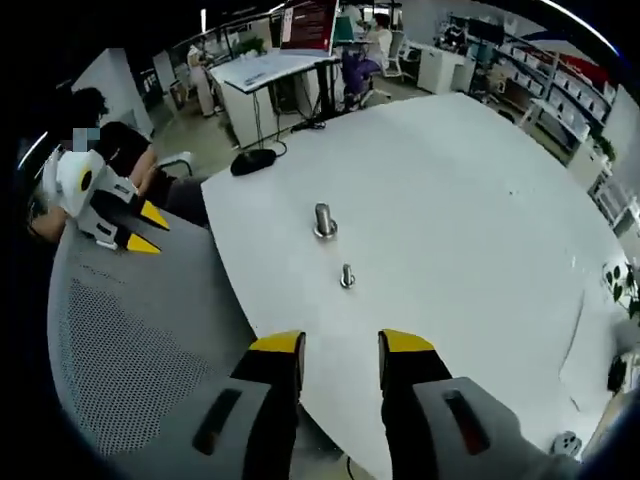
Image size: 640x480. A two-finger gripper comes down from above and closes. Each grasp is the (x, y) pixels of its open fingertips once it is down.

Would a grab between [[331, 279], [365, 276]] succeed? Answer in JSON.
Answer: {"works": true}

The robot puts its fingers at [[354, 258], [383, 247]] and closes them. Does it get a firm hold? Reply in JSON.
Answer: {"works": false, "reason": "misses"}

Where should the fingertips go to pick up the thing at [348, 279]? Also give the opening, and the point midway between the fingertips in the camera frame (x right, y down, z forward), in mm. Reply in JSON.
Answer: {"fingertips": [[335, 278], [360, 277]], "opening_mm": 35, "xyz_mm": [20, 52, 290]}

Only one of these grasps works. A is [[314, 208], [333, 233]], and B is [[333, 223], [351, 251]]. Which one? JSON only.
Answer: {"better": "A", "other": "misses"}

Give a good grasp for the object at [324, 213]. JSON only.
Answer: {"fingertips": [[311, 225], [336, 216]]}

